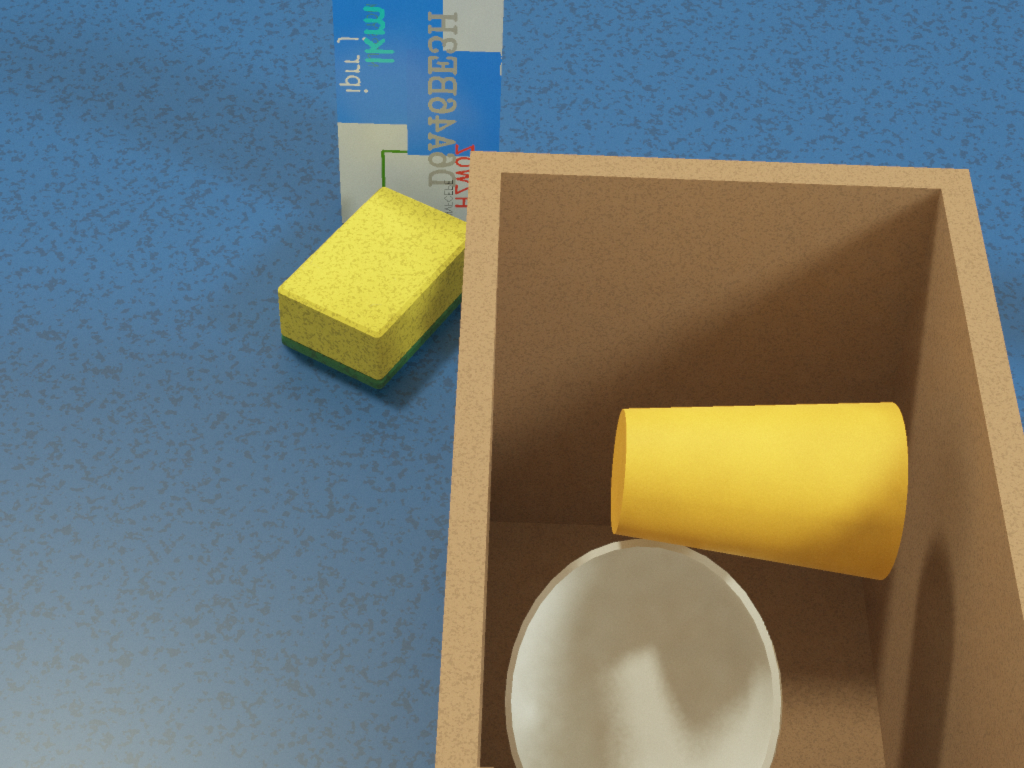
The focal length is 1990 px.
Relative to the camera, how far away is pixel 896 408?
0.74m

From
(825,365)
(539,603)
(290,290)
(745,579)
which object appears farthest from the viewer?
(290,290)

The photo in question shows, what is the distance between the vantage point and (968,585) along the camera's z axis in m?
0.72

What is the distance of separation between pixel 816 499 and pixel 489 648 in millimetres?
225

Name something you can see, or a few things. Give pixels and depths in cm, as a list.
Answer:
- bowl (643, 667): 78.1 cm

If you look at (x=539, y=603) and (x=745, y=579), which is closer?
(x=539, y=603)

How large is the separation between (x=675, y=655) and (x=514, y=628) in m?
0.14

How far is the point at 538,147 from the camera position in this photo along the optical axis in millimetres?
1142

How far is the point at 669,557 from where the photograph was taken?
2.491 feet

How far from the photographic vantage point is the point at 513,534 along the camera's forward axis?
3.087 ft

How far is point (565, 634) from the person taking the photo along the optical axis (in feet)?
2.59

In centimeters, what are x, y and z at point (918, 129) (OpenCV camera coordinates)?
(23.8, -14.9, 116.3)

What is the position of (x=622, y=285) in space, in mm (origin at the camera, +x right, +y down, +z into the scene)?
(46, -41, 832)

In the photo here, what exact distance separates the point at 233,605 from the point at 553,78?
423 mm

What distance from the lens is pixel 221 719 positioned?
2.849 feet

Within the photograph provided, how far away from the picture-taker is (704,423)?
0.73 m

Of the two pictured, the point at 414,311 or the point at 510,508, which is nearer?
the point at 510,508

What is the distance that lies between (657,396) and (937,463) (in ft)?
0.48
